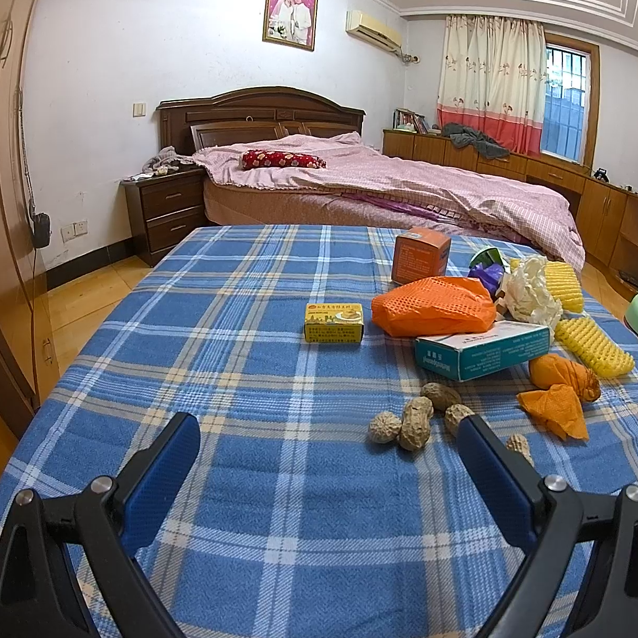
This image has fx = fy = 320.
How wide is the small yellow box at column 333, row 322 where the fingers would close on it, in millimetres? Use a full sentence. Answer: The real-world width of the small yellow box at column 333, row 322 is close to 41 mm.
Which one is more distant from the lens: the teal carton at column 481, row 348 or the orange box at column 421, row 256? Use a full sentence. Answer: Out of the teal carton at column 481, row 348 and the orange box at column 421, row 256, the one further from the camera is the orange box.
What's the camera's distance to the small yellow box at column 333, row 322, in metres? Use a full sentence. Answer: The small yellow box at column 333, row 322 sits 0.224 m from the camera.
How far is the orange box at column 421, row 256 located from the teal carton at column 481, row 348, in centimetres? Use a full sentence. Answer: The straight-line distance between the orange box at column 421, row 256 and the teal carton at column 481, row 348 is 13.8 cm.
